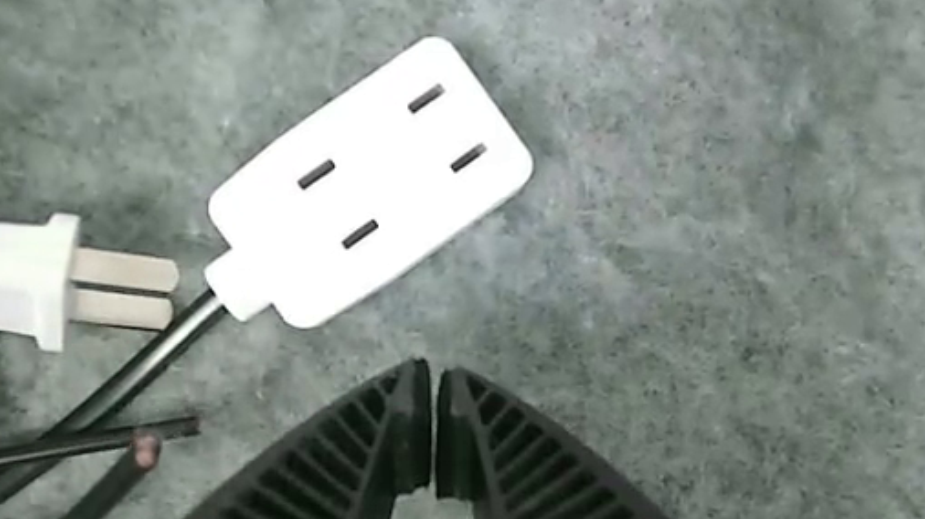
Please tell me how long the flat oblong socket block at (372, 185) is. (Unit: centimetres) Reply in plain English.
The longest side of the flat oblong socket block at (372, 185) is approximately 5.8 cm.
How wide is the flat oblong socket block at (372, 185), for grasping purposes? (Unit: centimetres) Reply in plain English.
To fit around the flat oblong socket block at (372, 185), the fingers should spread 3.1 cm.
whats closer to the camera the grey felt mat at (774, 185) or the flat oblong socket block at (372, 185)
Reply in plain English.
Between the grey felt mat at (774, 185) and the flat oblong socket block at (372, 185), the one closer to the camera is the flat oblong socket block.
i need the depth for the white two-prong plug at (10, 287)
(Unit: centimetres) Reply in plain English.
The distance from the camera to the white two-prong plug at (10, 287) is 12.8 cm.
